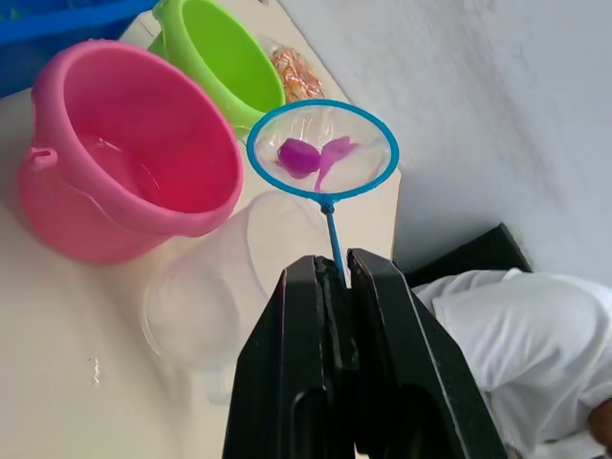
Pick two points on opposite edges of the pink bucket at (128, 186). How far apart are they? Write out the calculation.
Physical span ≈ 12.5 cm
Endpoints: (116, 261), (151, 54)
Span in pixels = √((151 − 116)² + (261 − 54)²) = 210 px
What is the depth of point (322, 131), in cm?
19.8
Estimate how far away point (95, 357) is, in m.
0.213
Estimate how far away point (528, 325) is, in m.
0.778
